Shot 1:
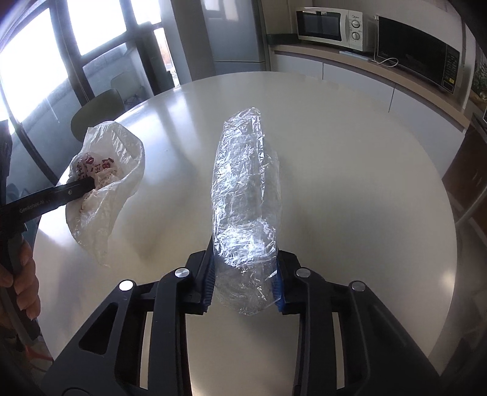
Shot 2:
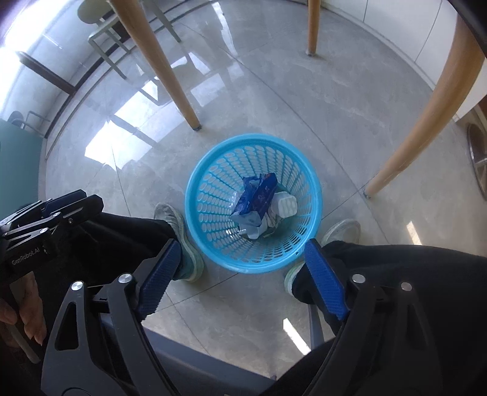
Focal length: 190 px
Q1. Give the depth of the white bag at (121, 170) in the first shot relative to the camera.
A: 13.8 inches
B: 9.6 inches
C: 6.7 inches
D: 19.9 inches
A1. C

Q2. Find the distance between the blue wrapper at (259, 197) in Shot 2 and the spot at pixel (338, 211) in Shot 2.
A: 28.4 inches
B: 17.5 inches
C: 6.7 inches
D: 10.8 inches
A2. D

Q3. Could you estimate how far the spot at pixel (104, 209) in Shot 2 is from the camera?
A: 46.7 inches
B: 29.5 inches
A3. B

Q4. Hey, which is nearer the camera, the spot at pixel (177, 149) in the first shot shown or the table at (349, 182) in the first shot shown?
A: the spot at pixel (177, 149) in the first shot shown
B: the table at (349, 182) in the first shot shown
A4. B

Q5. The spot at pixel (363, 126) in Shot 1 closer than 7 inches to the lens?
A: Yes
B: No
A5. B

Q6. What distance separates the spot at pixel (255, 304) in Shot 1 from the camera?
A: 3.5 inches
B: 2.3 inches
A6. A

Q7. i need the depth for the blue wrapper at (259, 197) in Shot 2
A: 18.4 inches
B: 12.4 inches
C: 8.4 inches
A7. A

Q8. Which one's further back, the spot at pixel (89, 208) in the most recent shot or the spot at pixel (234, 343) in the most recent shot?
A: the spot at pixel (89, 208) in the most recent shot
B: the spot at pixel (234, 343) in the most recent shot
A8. B

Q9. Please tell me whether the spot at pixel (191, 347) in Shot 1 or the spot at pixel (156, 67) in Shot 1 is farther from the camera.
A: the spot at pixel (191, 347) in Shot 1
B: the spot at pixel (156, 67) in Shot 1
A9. B

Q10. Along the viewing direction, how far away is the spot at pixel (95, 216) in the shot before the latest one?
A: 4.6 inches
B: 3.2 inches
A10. A

